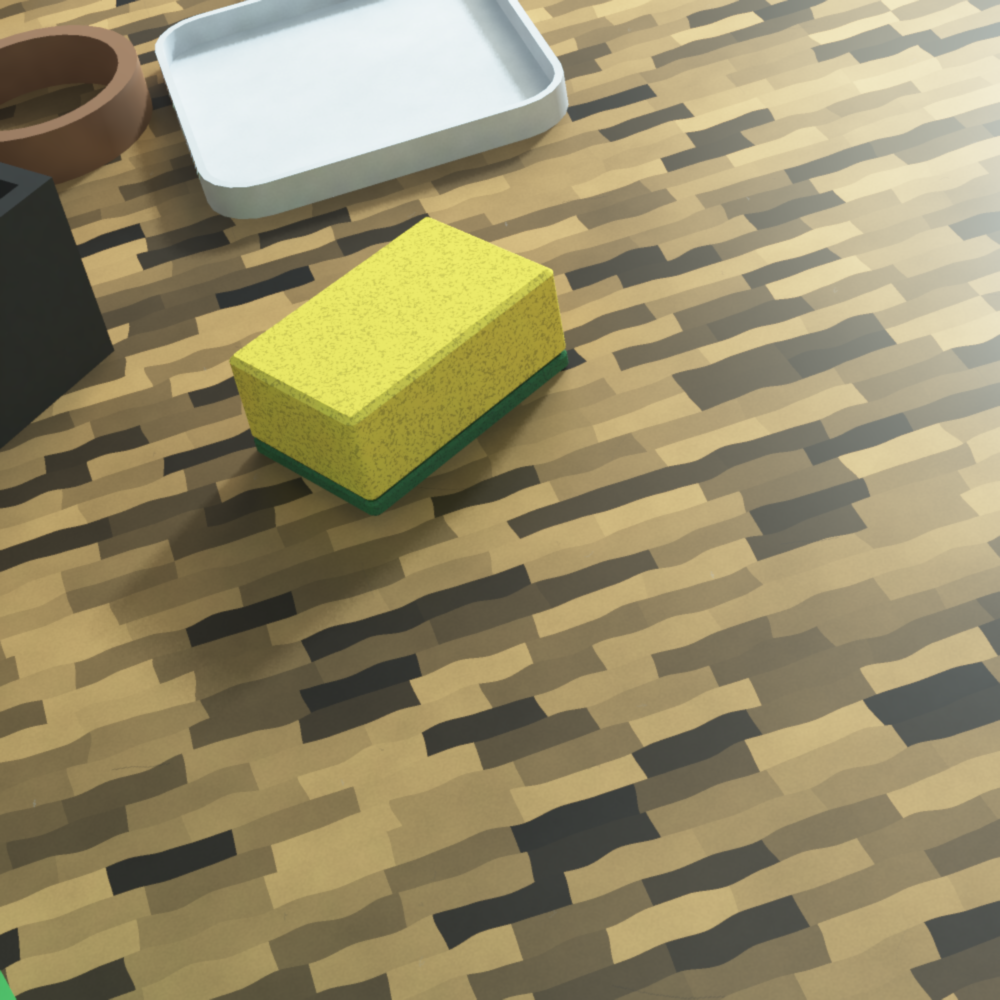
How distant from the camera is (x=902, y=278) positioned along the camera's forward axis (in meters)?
0.69

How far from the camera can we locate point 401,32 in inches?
34.31

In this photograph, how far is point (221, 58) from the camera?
88.0 centimetres

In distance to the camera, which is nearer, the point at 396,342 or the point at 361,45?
the point at 396,342

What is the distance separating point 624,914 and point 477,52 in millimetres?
445

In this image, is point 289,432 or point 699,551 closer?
point 699,551

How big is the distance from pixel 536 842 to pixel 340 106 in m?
0.40

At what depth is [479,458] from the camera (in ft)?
2.16

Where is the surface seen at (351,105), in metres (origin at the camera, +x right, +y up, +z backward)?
(-0.061, 0.162, -0.832)

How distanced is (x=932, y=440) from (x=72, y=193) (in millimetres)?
378

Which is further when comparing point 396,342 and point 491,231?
point 491,231

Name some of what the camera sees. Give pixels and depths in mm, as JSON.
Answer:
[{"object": "tray", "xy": [350, 93], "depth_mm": 840}]

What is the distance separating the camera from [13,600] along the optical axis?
643 mm

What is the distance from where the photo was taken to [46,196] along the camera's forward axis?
0.69 meters

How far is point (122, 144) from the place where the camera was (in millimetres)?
837

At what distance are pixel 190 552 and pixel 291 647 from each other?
6.0 cm

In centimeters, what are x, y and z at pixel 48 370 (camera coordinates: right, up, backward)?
(-15.8, 4.5, -71.1)

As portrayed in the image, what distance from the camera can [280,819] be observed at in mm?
558
